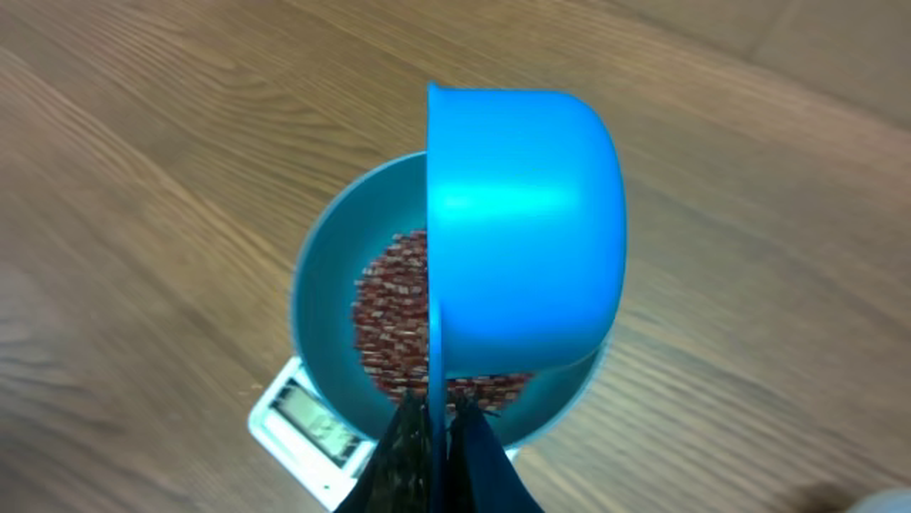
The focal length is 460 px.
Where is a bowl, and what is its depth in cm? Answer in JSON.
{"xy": [377, 208], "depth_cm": 28.8}
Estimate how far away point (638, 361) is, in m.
0.317
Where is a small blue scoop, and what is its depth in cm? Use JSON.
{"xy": [527, 207], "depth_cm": 9.5}
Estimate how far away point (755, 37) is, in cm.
38.7
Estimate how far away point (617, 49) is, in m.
0.419
